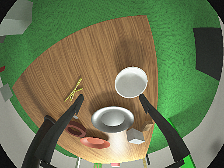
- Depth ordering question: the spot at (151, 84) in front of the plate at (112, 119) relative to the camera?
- Yep.
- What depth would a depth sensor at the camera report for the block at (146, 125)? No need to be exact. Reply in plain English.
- Its depth is about 28 cm.
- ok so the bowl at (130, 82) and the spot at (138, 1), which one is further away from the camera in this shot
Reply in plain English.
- The farther one is the spot at (138, 1).
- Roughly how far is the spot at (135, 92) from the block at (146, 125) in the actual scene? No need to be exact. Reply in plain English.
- I'd say 19 cm.
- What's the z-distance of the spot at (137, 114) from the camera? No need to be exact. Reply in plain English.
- The depth is 28 cm.
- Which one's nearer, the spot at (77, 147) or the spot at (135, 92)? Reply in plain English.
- The spot at (135, 92) is closest.
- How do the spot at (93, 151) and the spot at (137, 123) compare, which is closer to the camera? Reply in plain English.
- I'd say the spot at (137, 123).
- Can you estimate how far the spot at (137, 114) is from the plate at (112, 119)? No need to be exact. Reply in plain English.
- It comes to 10 cm.
